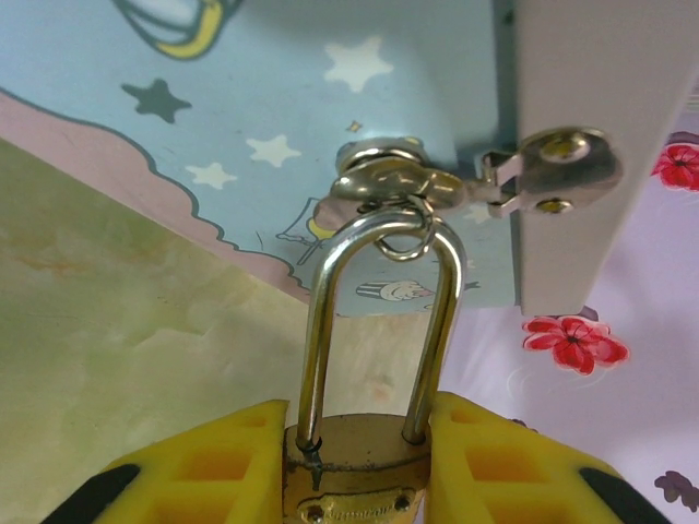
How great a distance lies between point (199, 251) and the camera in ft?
0.446

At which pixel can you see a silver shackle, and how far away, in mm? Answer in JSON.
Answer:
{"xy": [319, 328], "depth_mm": 66}

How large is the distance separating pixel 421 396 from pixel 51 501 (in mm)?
100

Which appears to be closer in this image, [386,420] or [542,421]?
[386,420]

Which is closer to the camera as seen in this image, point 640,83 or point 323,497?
point 640,83

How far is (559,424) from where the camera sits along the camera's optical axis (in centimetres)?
51.5

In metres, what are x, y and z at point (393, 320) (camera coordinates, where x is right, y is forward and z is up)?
(0.033, 0.317, -0.043)

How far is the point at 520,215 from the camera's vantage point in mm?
63

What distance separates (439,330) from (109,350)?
92mm

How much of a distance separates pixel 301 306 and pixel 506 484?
0.146 meters

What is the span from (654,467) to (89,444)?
0.570m

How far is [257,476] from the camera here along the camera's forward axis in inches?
2.45

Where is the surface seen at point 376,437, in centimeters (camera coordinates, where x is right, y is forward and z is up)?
(0.5, 8.1, -3.3)

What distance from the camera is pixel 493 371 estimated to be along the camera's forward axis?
0.561 metres

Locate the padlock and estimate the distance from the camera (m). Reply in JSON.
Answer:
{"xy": [357, 464], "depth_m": 0.074}

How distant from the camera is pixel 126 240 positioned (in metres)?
0.113

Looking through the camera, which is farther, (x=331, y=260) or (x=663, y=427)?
(x=663, y=427)

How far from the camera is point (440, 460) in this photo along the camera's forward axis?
0.067m

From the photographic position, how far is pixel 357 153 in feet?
0.183
